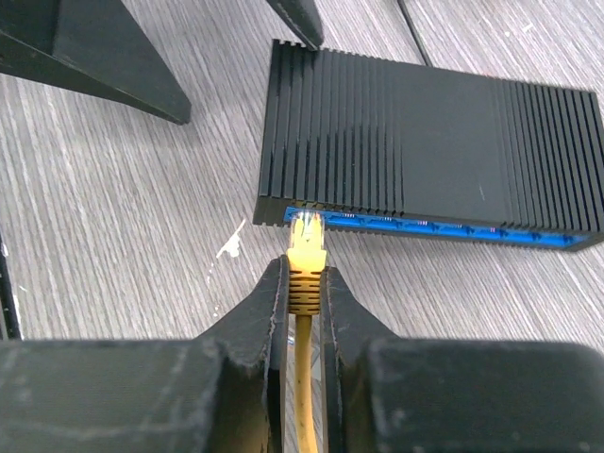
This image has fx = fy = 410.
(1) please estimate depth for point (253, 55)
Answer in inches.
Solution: approximately 9.5 in
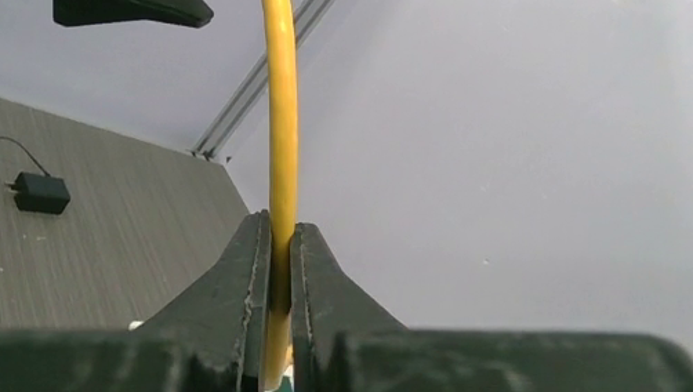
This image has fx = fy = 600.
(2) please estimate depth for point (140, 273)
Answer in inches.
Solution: approximately 25.6 in
